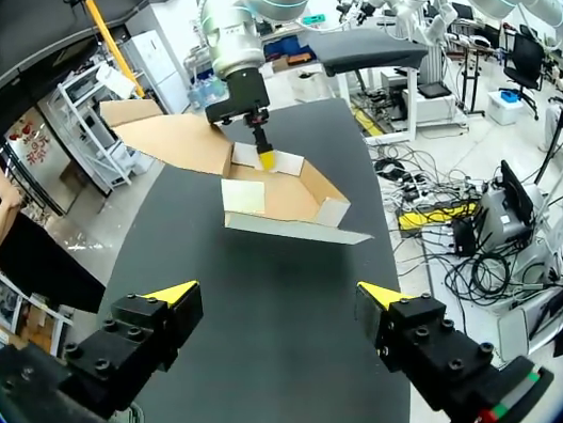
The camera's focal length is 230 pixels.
Query: Checking: how far is the spot at [234, 322] from my camera right now (inches)?
Result: 12.7 inches
Query: I want the one farther from the camera, the spot at [421, 240] or the spot at [253, 91].
Result: the spot at [421, 240]
Query: Which sits in front relative to the camera, the spot at [441, 189] or the spot at [138, 251]?
Result: the spot at [138, 251]
Query: Seen from the camera, which is farther off, the spot at [223, 152] or the spot at [175, 36]?
Result: the spot at [175, 36]
